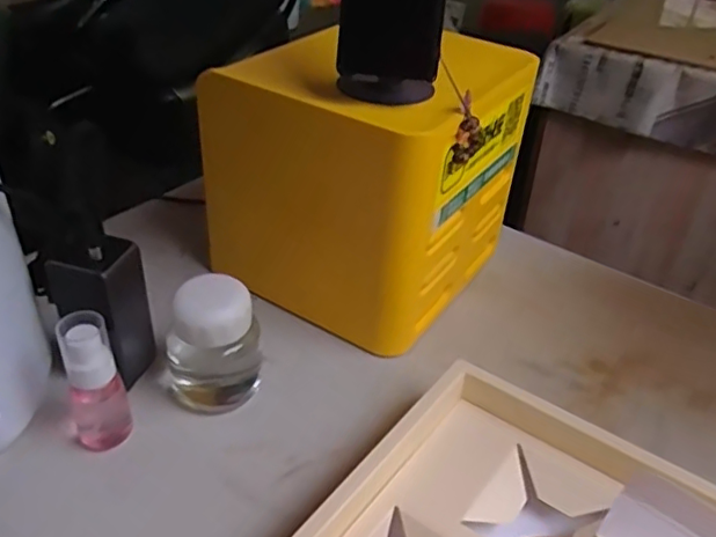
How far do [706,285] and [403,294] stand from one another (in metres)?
1.389

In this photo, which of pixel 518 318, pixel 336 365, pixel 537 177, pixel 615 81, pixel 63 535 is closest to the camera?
pixel 63 535

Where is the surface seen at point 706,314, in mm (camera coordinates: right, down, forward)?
(367, 48, 679)

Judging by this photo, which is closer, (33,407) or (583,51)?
(33,407)

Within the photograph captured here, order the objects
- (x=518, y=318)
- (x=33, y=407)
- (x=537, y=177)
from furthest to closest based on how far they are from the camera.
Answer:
(x=537, y=177)
(x=518, y=318)
(x=33, y=407)

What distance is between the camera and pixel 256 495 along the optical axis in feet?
1.574

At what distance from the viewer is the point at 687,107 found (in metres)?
1.462

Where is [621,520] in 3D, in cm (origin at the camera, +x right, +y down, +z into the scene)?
(10.7, 10.2, 26.1)

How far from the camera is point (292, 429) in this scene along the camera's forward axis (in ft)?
1.732

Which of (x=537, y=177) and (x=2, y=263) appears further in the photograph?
(x=537, y=177)

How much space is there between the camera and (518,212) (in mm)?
1881

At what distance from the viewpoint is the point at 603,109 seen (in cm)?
159.5

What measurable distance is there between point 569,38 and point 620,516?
1560mm

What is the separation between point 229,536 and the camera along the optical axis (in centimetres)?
45.3

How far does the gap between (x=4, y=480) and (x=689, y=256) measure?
5.429 feet

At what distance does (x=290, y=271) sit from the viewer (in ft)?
2.062

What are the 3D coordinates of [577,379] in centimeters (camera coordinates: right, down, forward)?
(20.5, 10.3, 60.0)

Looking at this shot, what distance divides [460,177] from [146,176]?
47.40 inches

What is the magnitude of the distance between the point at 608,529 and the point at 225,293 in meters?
0.328

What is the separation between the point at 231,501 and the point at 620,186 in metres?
1.488

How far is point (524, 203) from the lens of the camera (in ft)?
6.103

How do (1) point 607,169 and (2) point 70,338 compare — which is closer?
(2) point 70,338

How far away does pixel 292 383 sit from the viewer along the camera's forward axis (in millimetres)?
571
